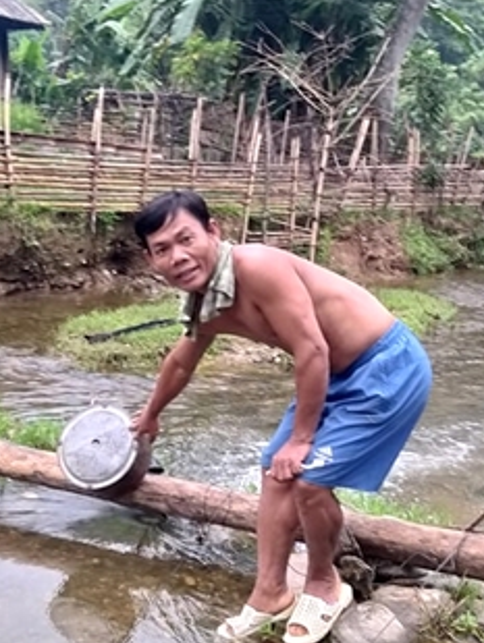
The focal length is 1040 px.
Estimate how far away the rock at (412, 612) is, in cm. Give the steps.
Endpoints: (372, 600), (453, 600)
True span ≈ 32.3 cm
Span in the image = 453 − 372 = 81 px
Distance = focal length × true span ÷ span in the image = 1040 × 32.3 ÷ 81 = 414.7 cm
